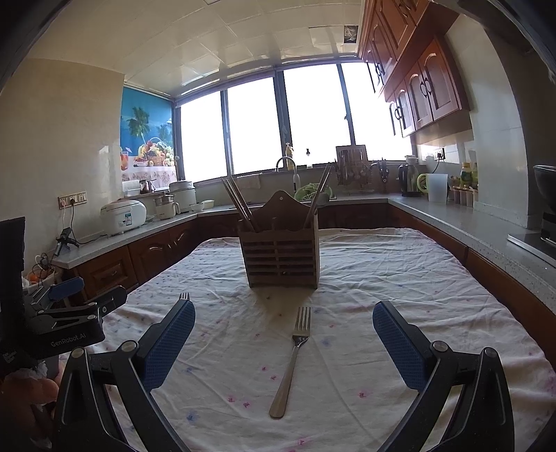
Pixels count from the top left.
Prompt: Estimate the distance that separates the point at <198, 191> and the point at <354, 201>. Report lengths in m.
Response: roughly 1.7m

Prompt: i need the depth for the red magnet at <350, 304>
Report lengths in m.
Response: The camera can't see the red magnet from here.

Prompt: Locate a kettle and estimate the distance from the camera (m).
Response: <408, 179>, 1.2m

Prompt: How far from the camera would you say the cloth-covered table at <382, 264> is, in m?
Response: roughly 0.5m

